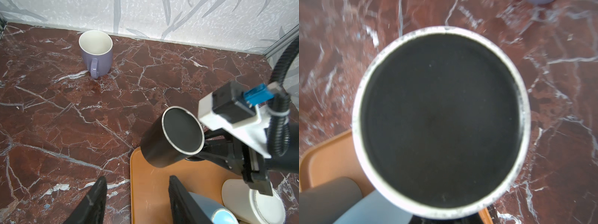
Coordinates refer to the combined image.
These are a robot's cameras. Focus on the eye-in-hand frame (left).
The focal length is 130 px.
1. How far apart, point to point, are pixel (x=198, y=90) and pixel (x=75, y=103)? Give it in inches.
16.4 in
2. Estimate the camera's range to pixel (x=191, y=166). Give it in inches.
14.0 in
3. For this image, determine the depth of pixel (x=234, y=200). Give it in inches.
12.3 in
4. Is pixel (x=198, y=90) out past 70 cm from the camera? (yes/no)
no
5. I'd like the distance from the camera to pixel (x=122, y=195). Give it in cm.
28.2 cm
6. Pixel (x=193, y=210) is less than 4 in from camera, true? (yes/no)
yes
